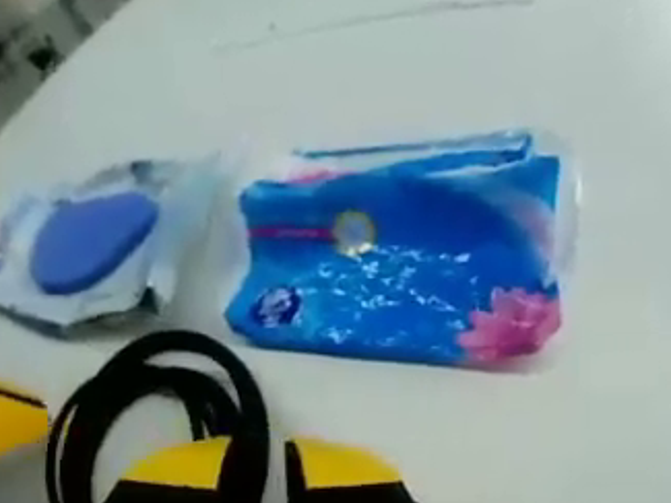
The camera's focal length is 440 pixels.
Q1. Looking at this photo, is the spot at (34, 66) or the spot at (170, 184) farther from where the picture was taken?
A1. spot at (34, 66)

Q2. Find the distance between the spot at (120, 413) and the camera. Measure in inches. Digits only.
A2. 6.6

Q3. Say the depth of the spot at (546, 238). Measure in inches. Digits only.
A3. 5.6

